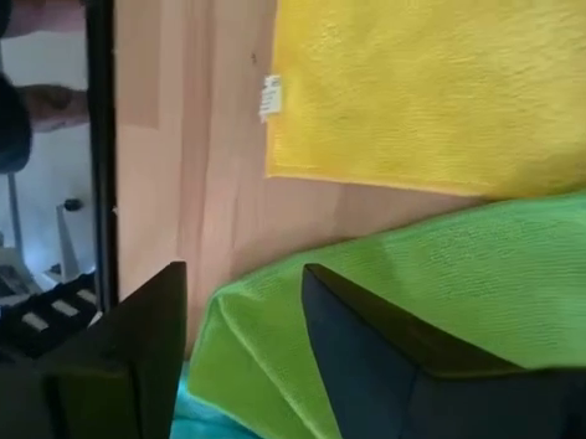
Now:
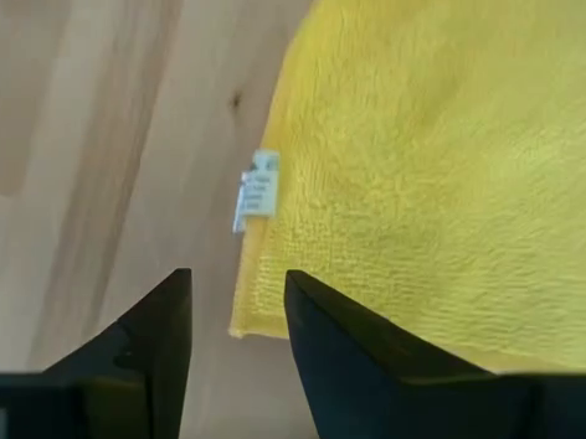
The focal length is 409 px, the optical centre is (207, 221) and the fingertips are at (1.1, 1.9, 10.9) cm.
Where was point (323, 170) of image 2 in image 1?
[305, 81]
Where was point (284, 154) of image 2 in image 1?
[283, 75]
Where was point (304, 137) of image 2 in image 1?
[293, 63]
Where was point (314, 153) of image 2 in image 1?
[300, 71]
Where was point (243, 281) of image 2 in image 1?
[268, 150]
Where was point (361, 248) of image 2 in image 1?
[330, 125]
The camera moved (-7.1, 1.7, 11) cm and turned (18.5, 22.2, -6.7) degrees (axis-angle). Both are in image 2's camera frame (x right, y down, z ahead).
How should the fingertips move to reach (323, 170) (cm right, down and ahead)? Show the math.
Match in image 1: (305, 81)
Lens distortion: small
Without the rotation = (305, 81) rotated by (-18.5, -22.2, 6.7) degrees = (149, 223)
Shift in x = 149 − 323 = -174 px
Pixels from centre = 149 − 207 = -58 px
Depth = (focal length × move right − pixels from centre × move ahead) ÷ shift = (409 × (-7.1) − (-58) × 11) ÷ (-174) = (-2903.9 − (-638)) ÷ (-174) = -2265.9 ÷ (-174) = 13.0 cm
Right of the camera = (x − centre x) × depth ÷ focal length = (323 − 207) × 13.0 ÷ 409 = 3.7 cm
Down from the camera = (y − centre y) × depth ÷ focal length = (170 − 221) × 13.0 ÷ 409 = -1.6 cm
Offset = (right, down, depth) − fingertips = (3.7, -1.6, 13.0) − (1.1, 1.9, 10.9) = (2.6, -3.5, 2.1) cm
Between the fingers? no
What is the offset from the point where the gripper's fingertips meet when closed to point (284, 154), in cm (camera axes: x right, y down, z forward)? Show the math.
Match in image 1: (283, 75)
Lens distortion: small
Without the rotation = (283, 75) rotated by (-18.5, -22.2, 6.7) degrees = (130, 214)
Shift in x = 130 − 284 = -154 px
Pixels from centre = 130 − 207 = -77 px
Depth = (focal length × move right − pixels from centre × move ahead) ÷ shift = (409 × (-7.1) − (-77) × 11) ÷ (-154) = (-2903.9 − (-847)) ÷ (-154) = -2056.9 ÷ (-154) = 13.4 cm
Right of the camera = (x − centre x) × depth ÷ focal length = (284 − 207) × 13.4 ÷ 409 = 2.5 cm
Down from the camera = (y − centre y) × depth ÷ focal length = (154 − 221) × 13.4 ÷ 409 = -2.2 cm
Offset = (right, down, depth) − fingertips = (2.5, -2.2, 13.4) − (1.1, 1.9, 10.9) = (1.4, -4.1, 2.5) cm
Between the fingers? no
